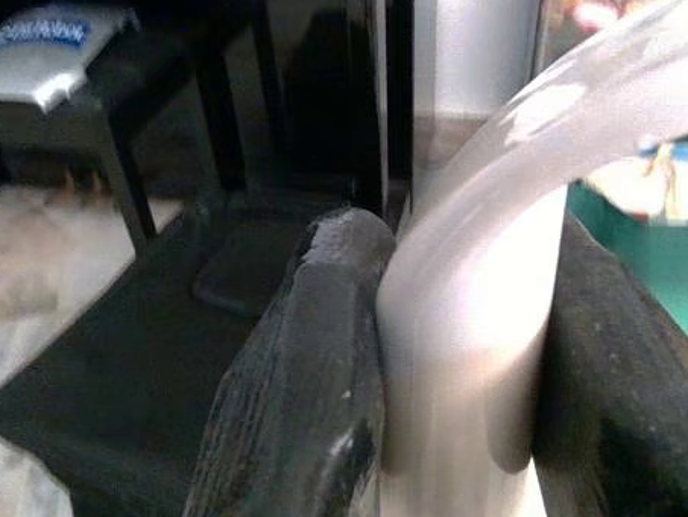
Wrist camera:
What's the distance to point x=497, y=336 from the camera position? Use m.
~0.063 m

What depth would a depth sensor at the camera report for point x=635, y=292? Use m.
~0.066 m

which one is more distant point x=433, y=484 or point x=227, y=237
point x=227, y=237

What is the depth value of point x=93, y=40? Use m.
~0.833 m

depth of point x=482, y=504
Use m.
~0.078 m

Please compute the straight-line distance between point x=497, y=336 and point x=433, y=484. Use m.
~0.024 m

